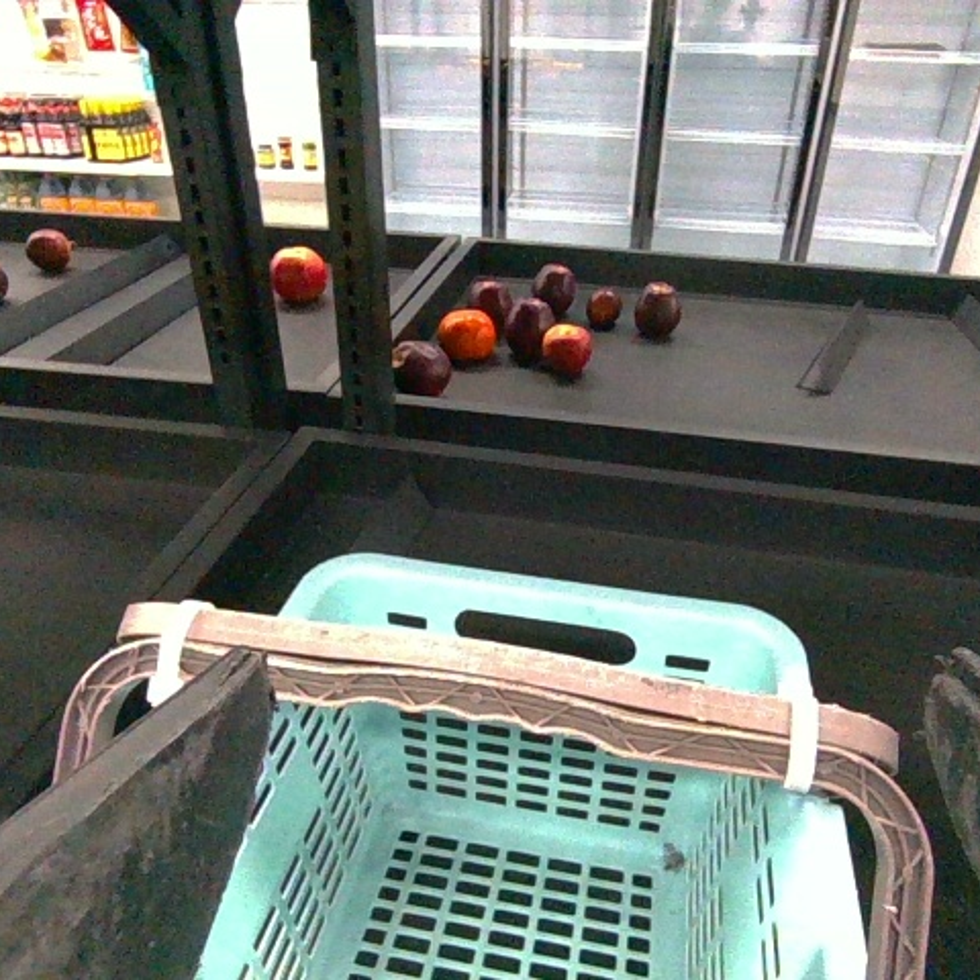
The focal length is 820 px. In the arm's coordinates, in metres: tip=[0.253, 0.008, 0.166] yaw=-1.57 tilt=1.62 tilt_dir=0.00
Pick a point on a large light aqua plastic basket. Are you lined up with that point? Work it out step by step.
Large light aqua plastic basket: at (727, 633)
Where the gripper would land if lowered straight down: below the picture
Error right in the picture ≈ 0.117 m
Error up in the picture ≈ 0.295 m
Picture right, in the arm's axes = (cos(yaw), sin(yaw)) = (cos(-1.57), sin(-1.57)) = (0.001, -1.000)
Picture up, in the arm's axes = (-sin(yaw), cos(yaw)) = (1.000, 0.001)
Move = error right × picture right + error up × picture up = 0.117 × (0.001, -1.000) + 0.295 × (1.000, 0.001) = (0.295, -0.117) m
New position = tip + move = (0.253, 0.008) + (0.295, -0.117) = (0.548, -0.109) m
Distance to move = √(0.295² + (-0.117)²) = 0.317 m
Lined up (within 0.02 m)? 0.317 ≥ 0.02, so no
